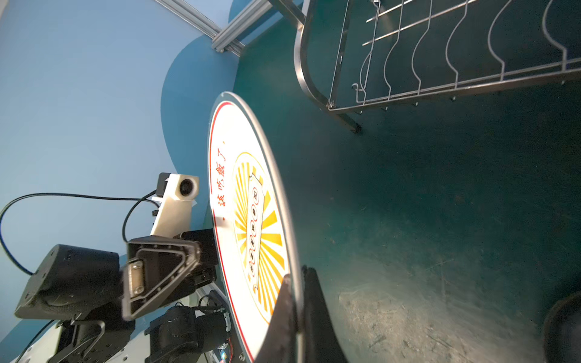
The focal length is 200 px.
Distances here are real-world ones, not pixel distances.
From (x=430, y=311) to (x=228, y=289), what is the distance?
22.1 cm

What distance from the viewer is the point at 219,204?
0.230m

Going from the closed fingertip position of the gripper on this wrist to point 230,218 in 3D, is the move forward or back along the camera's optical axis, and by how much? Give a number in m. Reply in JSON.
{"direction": "forward", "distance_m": 0.122}

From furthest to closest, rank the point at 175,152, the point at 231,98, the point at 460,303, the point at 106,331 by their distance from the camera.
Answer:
the point at 175,152 > the point at 106,331 > the point at 460,303 > the point at 231,98

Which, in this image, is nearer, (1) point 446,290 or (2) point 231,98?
(2) point 231,98

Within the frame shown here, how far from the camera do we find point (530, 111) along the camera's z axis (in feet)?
0.658

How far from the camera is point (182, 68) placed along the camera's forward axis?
671 millimetres

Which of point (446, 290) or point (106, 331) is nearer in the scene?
point (446, 290)

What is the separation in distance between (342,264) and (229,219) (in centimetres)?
18.9

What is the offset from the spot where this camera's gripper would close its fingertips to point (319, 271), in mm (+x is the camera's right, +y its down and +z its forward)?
(45, 111, 239)

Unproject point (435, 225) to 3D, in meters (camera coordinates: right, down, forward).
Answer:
(0.167, 0.064, 0.236)

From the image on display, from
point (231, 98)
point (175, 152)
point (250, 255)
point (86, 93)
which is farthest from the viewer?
point (175, 152)

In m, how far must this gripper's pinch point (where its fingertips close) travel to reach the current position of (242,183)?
0.104

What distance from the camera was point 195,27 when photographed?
691 millimetres

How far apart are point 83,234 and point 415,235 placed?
0.764 m

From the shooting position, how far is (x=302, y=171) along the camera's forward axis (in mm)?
409

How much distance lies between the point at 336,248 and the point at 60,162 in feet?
2.225

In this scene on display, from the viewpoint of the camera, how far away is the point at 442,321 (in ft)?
0.705

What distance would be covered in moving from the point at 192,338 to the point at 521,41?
0.615 meters

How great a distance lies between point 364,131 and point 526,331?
0.838 ft

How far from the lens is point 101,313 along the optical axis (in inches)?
10.32

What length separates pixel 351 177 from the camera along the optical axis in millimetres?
327

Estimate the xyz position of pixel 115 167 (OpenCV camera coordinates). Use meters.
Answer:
(-0.497, 0.004, 0.573)

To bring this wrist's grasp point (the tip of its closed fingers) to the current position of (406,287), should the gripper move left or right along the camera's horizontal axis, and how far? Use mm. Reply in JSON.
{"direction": "right", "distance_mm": 138}

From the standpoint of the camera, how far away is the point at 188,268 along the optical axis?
0.192 meters

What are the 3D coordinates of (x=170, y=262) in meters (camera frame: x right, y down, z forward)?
(-0.119, 0.089, 0.200)

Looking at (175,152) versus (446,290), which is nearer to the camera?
(446,290)
